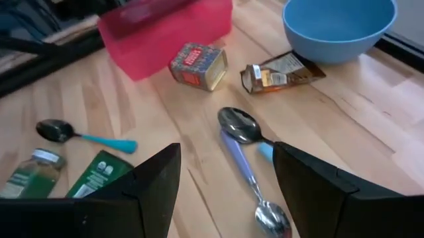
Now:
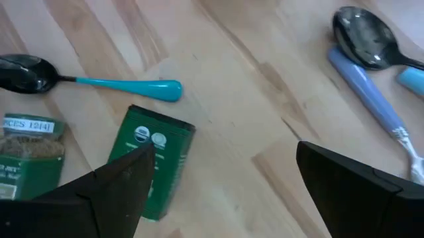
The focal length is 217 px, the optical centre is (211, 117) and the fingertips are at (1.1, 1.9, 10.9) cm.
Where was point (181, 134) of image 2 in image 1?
[122, 167]
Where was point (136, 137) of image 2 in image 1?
[98, 167]
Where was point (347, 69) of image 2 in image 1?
[228, 141]
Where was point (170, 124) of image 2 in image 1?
[118, 161]
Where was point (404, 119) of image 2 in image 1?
[259, 174]
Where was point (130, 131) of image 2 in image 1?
[96, 164]
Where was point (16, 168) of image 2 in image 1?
[27, 178]
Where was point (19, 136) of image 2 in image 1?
[37, 160]
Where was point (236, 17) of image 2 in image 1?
[178, 109]
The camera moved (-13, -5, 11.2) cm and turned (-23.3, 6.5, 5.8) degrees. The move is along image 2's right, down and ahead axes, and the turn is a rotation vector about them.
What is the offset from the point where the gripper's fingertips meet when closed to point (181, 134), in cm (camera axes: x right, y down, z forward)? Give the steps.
Match in image 1: (122, 167)
Lens distortion: small
Corrected for the turn = (122, 167) rotated by (23.3, -6.5, -5.8) degrees = (95, 88)
Disparity in x = 95 − 181 = -86 px
Pixels from centre = 95 − 211 = -116 px
Depth = (focal length × move right − pixels from centre × move ahead) / disparity = (217 × (-13) − (-116) × 11.2) / (-86) = (-2821 − (-1299.2)) / (-86) = -1521.8 / (-86) = 17.7 cm
Right of the camera = (x − centre x) × depth / focal length = (181 − 211) × 17.7 / 217 = -2.4 cm
Down from the camera = (y − centre y) × depth / focal length = (134 − 117) × 17.7 / 217 = 1.4 cm
Offset = (right, down, depth) − fingertips = (-2.4, 1.4, 17.7) − (1.1, 1.9, 10.9) = (-3.5, -0.5, 6.8) cm
Between the fingers? no
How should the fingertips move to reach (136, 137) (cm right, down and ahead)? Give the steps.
Match in image 1: (98, 167)
Lens distortion: small
Corrected for the turn = (98, 167) rotated by (23.3, -6.5, -5.8) degrees = (69, 91)
Disparity in x = 69 − 136 = -67 px
Pixels from centre = 69 − 211 = -142 px
Depth = (focal length × move right − pixels from centre × move ahead) / disparity = (217 × (-13) − (-142) × 11.2) / (-67) = (-2821 − (-1590.4)) / (-67) = -1230.6 / (-67) = 18.4 cm
Right of the camera = (x − centre x) × depth / focal length = (136 − 211) × 18.4 / 217 = -6.4 cm
Down from the camera = (y − centre y) × depth / focal length = (137 − 117) × 18.4 / 217 = 1.7 cm
Offset = (right, down, depth) − fingertips = (-6.4, 1.7, 18.4) − (1.1, 1.9, 10.9) = (-7.5, -0.2, 7.5) cm
Between the fingers? no
